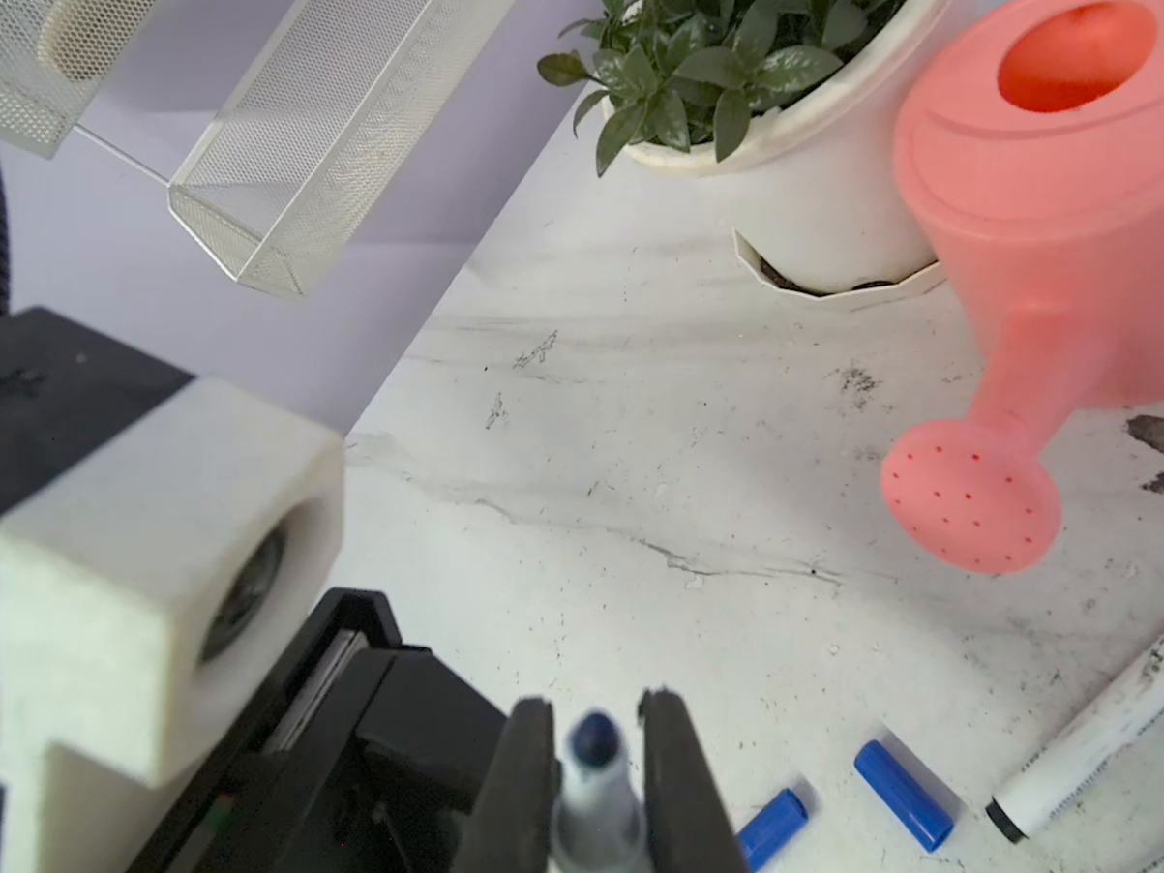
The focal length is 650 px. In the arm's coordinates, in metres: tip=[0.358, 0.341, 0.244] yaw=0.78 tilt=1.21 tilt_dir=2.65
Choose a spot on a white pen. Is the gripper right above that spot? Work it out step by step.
White pen: pixel (595, 841)
Spot straight below the gripper: (586, 729)
Gap right in the image ≈ 0.011 m
Gap up in the image ≈ -0.013 m
Image right, in the arm's axes = (cos(yaw), sin(yaw)) = (cos(0.78), sin(0.78)) = (0.711, 0.703)
Image up, in the arm's axes = (-sin(yaw), cos(yaw)) = (-0.703, 0.711)
Move = gap right × image right + gap up × image up = 0.011 × (0.711, 0.703) + (-0.013) × (-0.703, 0.711) = (0.017, -0.002) m
Target = tip + move = (0.358, 0.341) + (0.017, -0.002) = (0.375, 0.339) m
Distance to move = √(0.017² + (-0.002)²) = 0.017 m
Lined up (within 0.02 m)? 0.017 < 0.02, so yes
